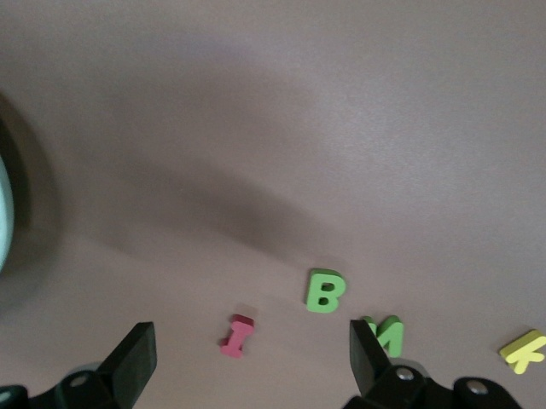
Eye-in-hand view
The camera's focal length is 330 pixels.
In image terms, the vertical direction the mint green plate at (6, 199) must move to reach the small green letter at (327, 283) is down.
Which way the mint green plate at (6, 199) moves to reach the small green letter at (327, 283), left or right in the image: right.
